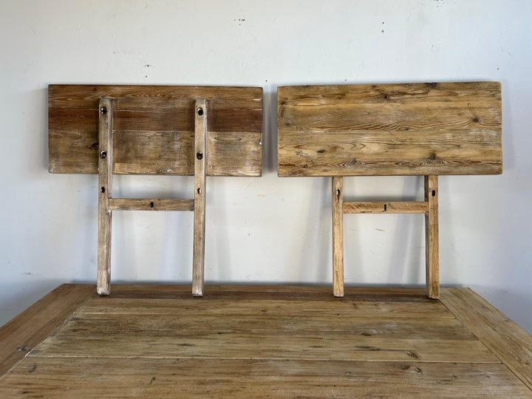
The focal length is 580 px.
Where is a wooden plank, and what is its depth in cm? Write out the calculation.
Pixel: (264, 331)
Endpoints: (39, 346), (493, 357)
Span in pixels = sqrt((493 - 39)**2 + (357 - 346)**2) = 454 px
Real span ~ 156.2 cm
Depth = focal length * real span / span in pixels = 580 * 156.2 / 454 = 199.6 cm
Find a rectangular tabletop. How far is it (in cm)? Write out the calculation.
Pixel: (156, 129)
Endpoints: (48, 125), (261, 132)
Span in pixels = sqrt((261 - 48)**2 + (132 - 125)**2) = 213 px
Real span ~ 85.9 cm
Depth = focal length * real span / span in pixels = 580 * 85.9 / 213 = 233.9 cm
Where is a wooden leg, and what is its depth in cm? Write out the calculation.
Pixel: (199, 198)
Endpoints: (198, 295), (201, 99)
Span in pixels = sqrt((201 - 198)**2 + (295 - 99)**2) = 196 px
Real span ~ 77.8 cm
Depth = focal length * real span / span in pixels = 580 * 77.8 / 196 = 230.2 cm
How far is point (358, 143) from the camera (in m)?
2.28
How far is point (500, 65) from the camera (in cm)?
233.6
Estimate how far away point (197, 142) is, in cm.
227.9
